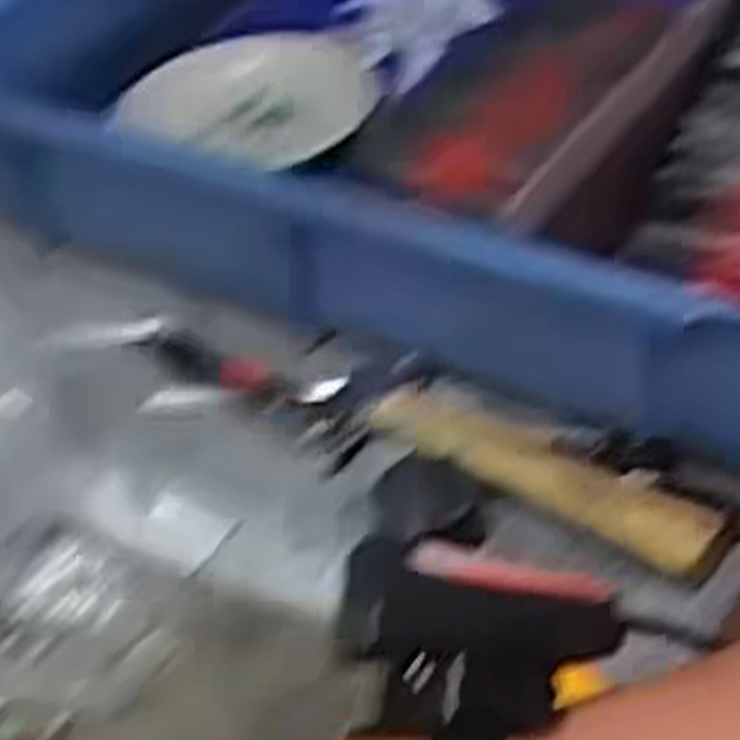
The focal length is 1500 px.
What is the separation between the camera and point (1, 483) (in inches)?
20.43

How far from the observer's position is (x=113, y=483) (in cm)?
55.8

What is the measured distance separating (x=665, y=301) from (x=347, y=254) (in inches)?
5.46

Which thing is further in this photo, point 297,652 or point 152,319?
point 152,319

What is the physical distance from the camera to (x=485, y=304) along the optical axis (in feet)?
1.819

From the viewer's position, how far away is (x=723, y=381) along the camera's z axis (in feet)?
1.638

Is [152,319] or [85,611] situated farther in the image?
[152,319]

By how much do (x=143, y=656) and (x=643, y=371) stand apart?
189mm

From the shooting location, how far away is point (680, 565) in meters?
0.484

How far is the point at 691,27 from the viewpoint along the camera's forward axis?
2.054ft

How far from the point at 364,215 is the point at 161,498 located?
0.131 m

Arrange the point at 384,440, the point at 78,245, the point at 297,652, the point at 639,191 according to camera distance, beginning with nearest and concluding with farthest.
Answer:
the point at 297,652
the point at 384,440
the point at 639,191
the point at 78,245

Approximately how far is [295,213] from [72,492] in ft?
0.462

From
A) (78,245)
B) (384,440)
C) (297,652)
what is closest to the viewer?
(297,652)

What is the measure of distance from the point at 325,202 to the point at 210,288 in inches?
4.14

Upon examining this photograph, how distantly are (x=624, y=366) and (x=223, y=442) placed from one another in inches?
6.31

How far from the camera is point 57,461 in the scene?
54.8 cm

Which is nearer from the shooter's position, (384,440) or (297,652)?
(297,652)

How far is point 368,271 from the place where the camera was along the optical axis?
577 millimetres

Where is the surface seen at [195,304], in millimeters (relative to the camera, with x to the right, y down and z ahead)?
(-75, -28, 651)

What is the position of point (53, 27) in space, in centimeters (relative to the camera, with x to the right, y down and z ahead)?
(-15.8, -16.9, 76.9)

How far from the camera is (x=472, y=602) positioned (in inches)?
15.12

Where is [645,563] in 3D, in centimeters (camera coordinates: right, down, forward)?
(9.0, 6.3, 48.6)
